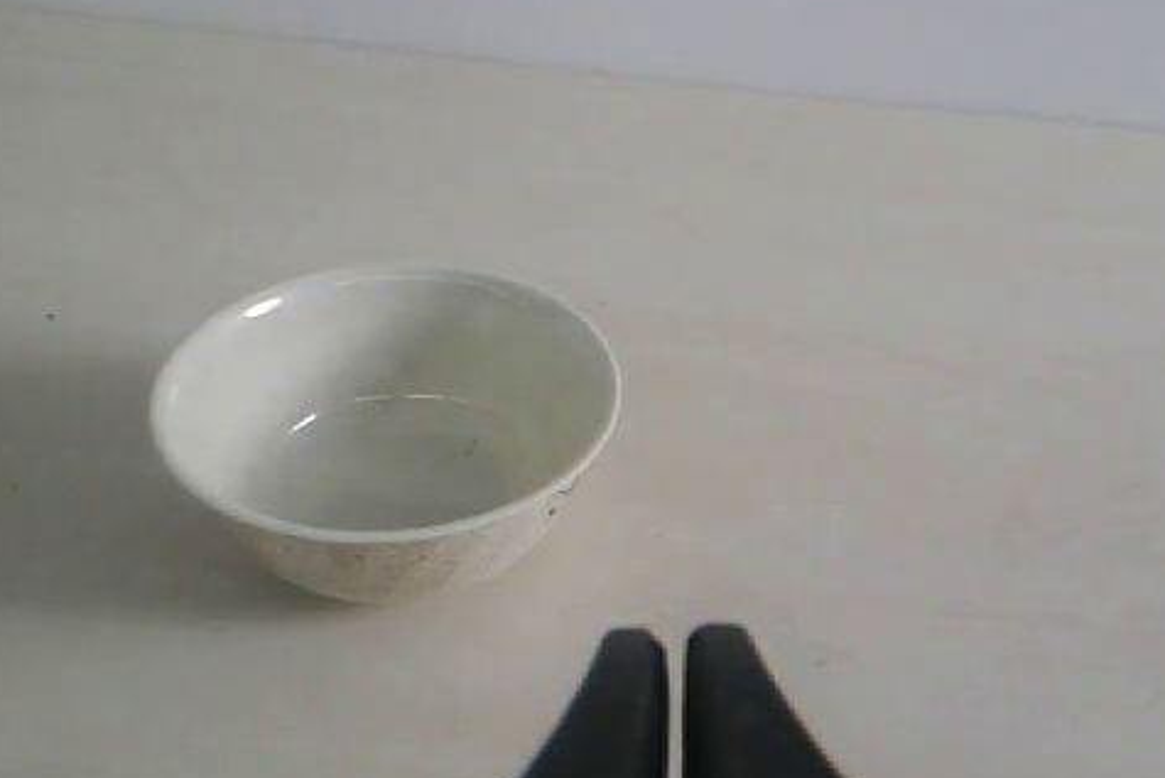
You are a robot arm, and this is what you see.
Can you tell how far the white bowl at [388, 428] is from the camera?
39.9 centimeters
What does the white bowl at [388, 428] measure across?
11.8 centimeters
